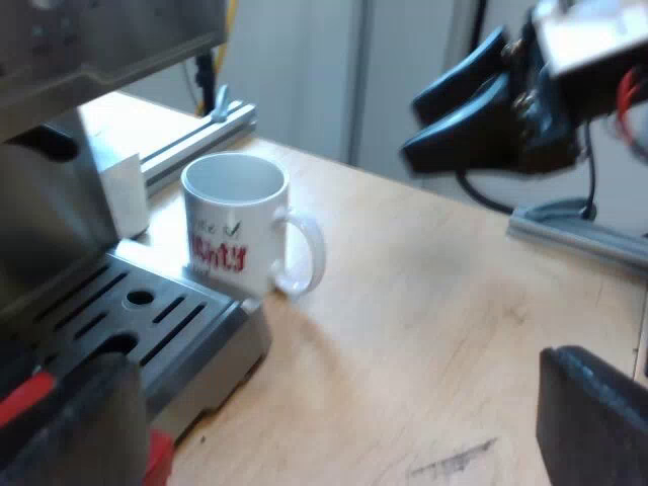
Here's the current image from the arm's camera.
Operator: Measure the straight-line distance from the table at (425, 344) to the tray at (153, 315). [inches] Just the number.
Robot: 8.1
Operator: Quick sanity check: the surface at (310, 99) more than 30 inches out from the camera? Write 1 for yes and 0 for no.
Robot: 1
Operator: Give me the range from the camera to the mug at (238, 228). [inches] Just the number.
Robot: 17.7
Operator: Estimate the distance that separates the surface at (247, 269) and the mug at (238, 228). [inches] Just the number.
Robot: 1.6
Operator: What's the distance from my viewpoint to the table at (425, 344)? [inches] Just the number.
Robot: 18.7
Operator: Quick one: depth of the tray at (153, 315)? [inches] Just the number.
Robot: 15.4
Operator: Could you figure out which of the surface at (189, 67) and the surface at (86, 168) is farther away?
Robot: surface at (189, 67)
